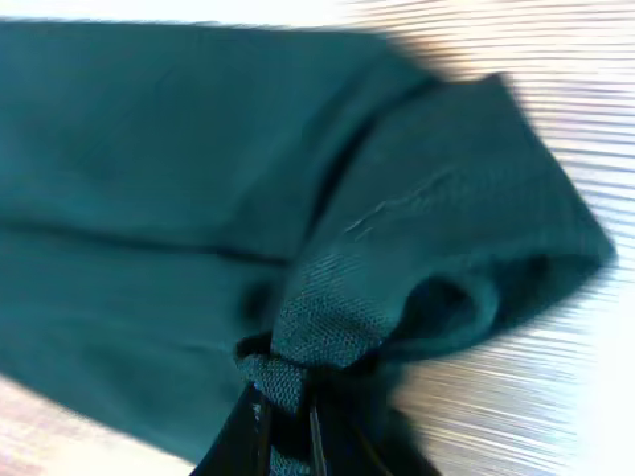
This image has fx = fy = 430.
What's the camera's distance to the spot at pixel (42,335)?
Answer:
Roughly 0.220 m from the viewpoint.
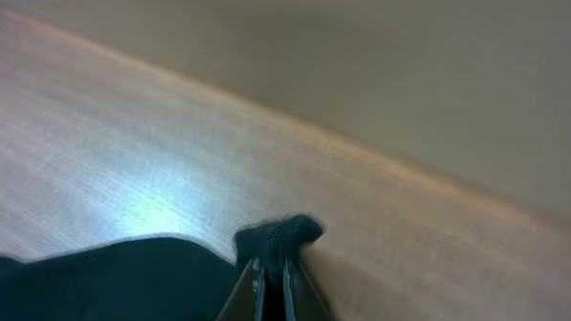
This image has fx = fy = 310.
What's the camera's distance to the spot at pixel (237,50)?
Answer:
Roughly 0.273 m from the viewpoint.
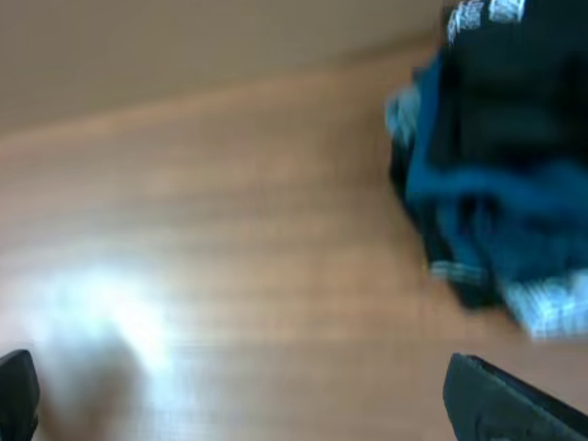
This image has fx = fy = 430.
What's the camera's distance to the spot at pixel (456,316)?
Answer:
Roughly 0.425 m from the viewpoint.
